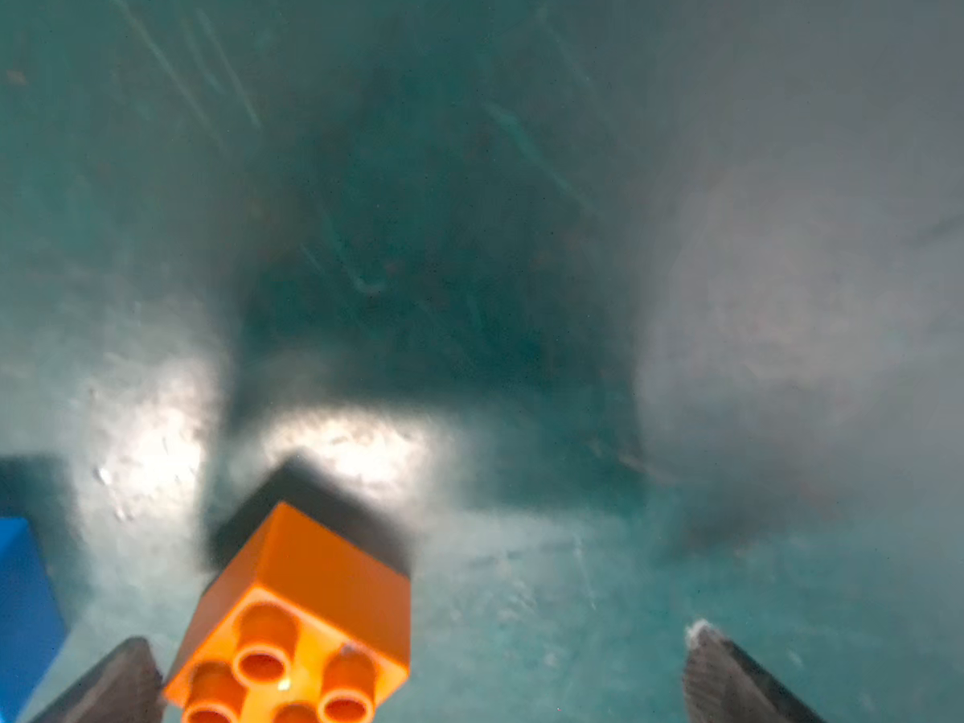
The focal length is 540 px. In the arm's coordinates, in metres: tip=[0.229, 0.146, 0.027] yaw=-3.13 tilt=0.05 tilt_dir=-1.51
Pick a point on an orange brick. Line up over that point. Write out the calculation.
Orange brick: pixel (294, 651)
Going straight down, the gripper lands at: (405, 675)
Error right in the image ≈ -0.018 m
Error up in the image ≈ 0.012 m
Image right, in the arm's axes = (cos(yaw), sin(yaw)) = (cos(-3.13), sin(-3.13)) = (-1.000, -0.012)
Image up, in the arm's axes = (-sin(yaw), cos(yaw)) = (0.012, -1.000)
Move = error right × image right + error up × image up = -0.018 × (-1.000, -0.012) + 0.012 × (0.012, -1.000) = (0.018, -0.012) m
New position = tip + move = (0.229, 0.146) + (0.018, -0.012) = (0.247, 0.134) m
Length of the move = √(0.018² + (-0.012)²) = 0.022 m
Lined up before moving (within 0.02 m)? 0.022 ≥ 0.02, so no
